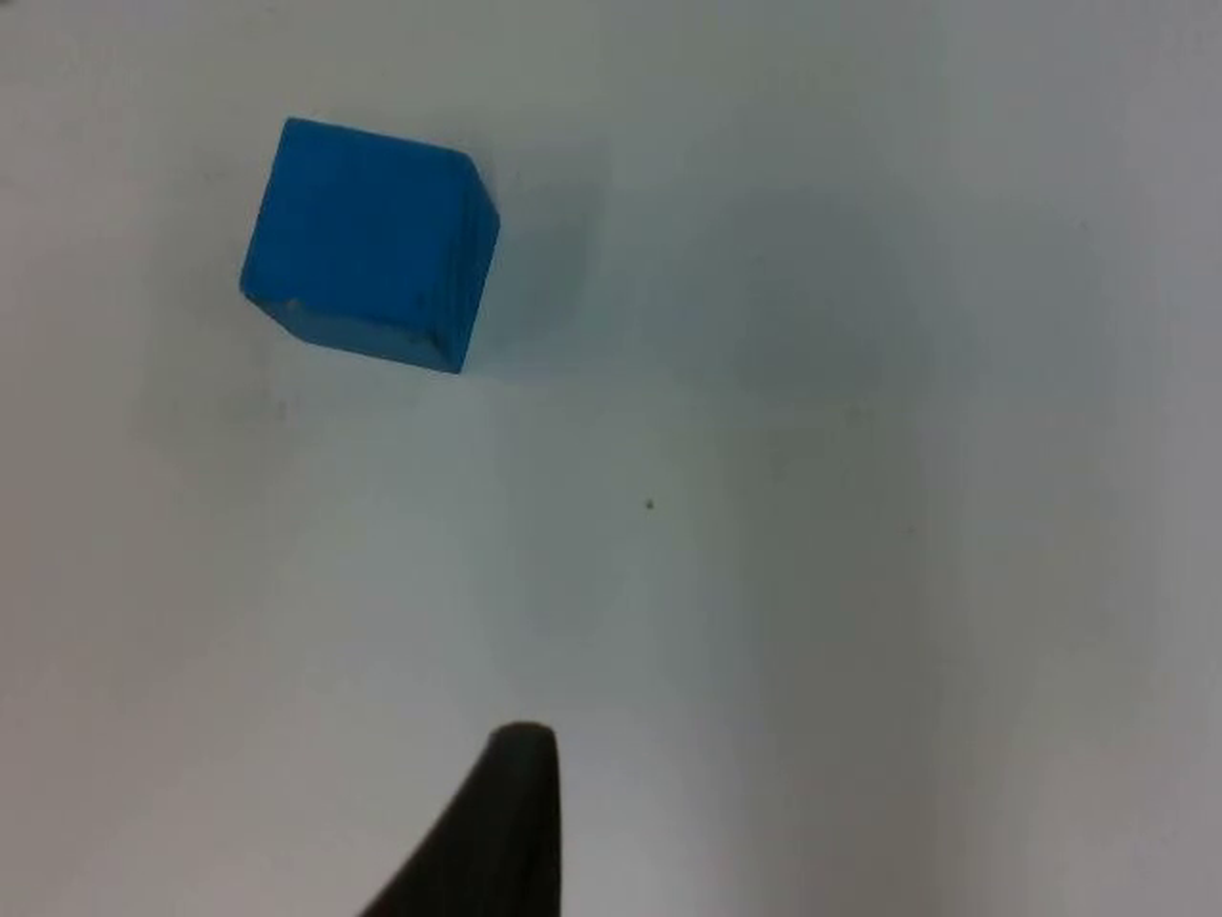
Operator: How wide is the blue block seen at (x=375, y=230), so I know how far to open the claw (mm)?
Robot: 66 millimeters
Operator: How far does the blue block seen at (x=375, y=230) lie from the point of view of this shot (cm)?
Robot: 30.0 centimeters
